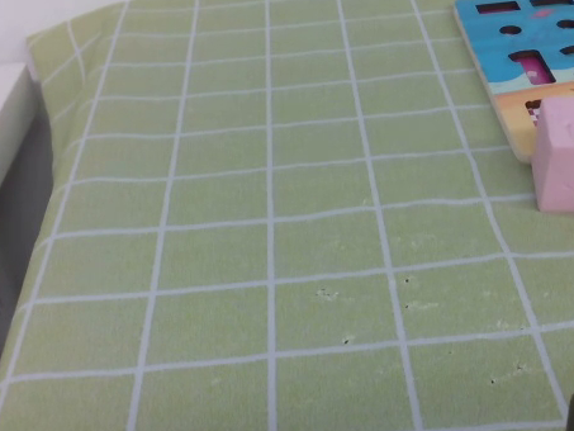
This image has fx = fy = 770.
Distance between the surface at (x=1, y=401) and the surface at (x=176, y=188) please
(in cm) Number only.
14.6
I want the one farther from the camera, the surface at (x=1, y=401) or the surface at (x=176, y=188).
surface at (x=176, y=188)
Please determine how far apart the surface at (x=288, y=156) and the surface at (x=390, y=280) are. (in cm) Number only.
11.6
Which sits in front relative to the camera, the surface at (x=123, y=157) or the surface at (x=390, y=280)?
surface at (x=390, y=280)
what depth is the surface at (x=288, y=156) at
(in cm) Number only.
42.0
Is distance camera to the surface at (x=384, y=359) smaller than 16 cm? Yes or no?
No
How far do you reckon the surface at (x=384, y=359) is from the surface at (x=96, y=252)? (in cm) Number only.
15.0
